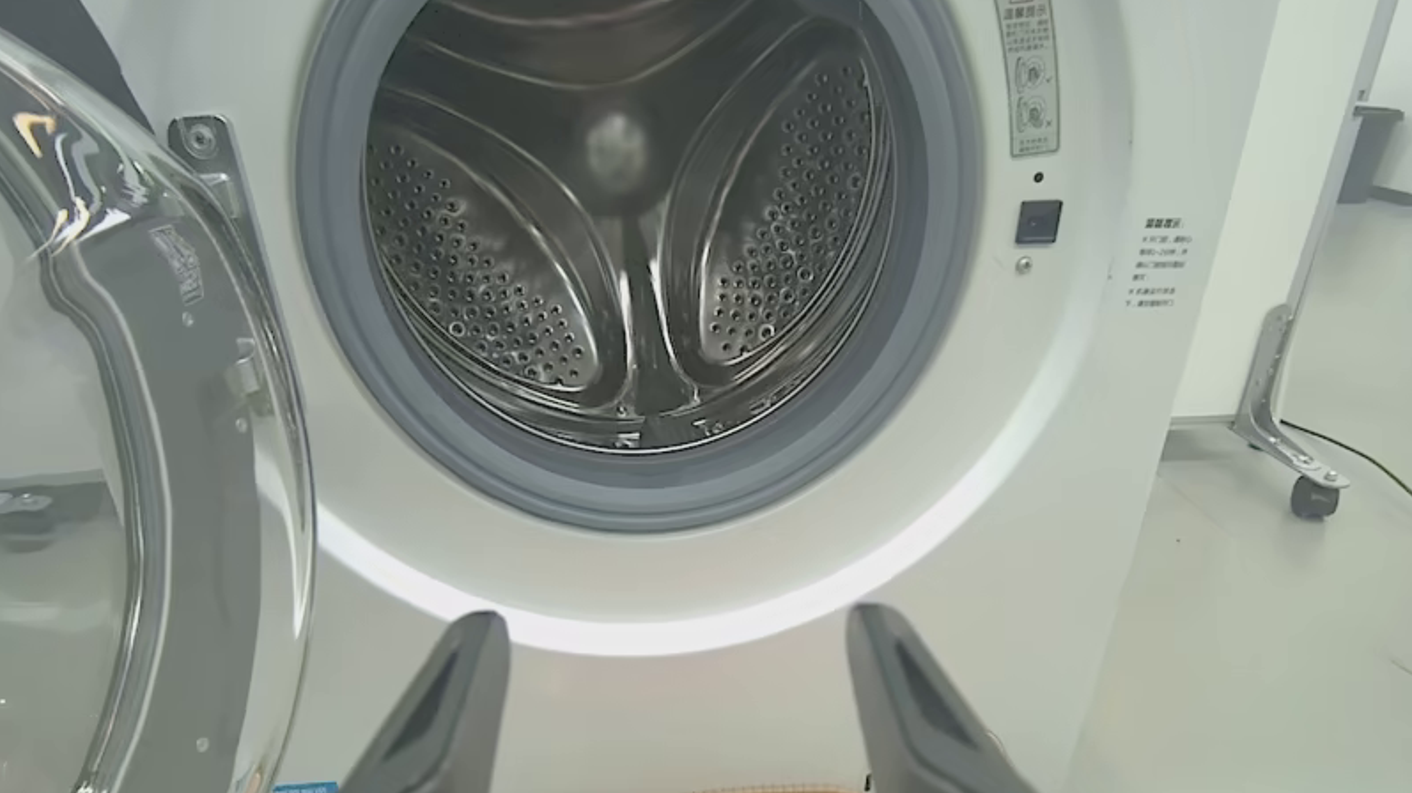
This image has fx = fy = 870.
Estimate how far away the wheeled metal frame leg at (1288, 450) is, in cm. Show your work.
Actual span ≈ 22.4 cm
Edge pixels: (1256, 347), (1309, 517)
Span in the image = √((1309 - 1256)² + (517 - 347)²) = 178 px
Depth = focal length × actual span / span in the image = 870 × 22.4 / 178 = 109.5 cm
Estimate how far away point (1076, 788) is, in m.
0.674
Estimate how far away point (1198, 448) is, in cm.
120.2
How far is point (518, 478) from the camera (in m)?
0.461
